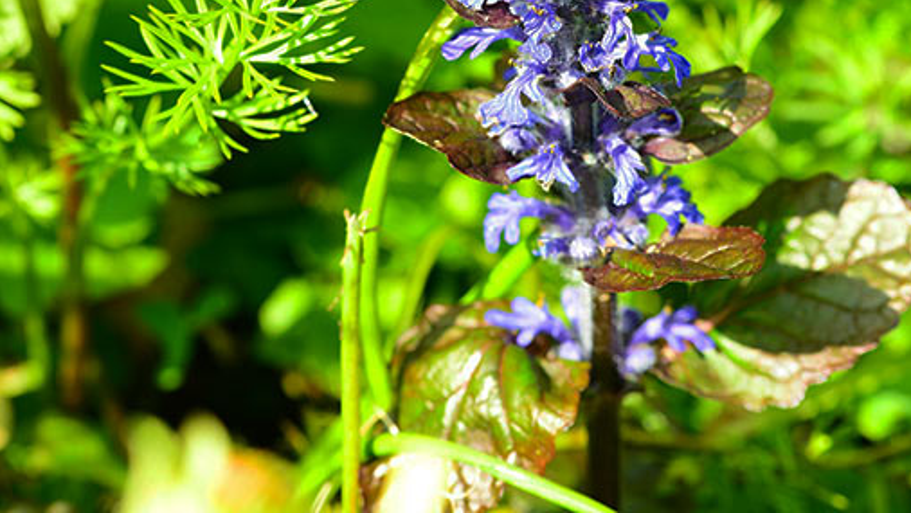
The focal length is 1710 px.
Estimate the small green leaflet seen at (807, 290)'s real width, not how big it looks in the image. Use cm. 2.8 centimetres
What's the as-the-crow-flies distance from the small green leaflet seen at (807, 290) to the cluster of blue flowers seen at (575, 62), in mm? 54 millimetres
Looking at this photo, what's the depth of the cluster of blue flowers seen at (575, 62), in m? 0.226 metres
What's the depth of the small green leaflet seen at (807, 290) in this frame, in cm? 25.1 centimetres
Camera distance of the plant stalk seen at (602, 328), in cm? 24.4 centimetres
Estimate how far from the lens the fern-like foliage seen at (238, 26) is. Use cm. 25.4 centimetres
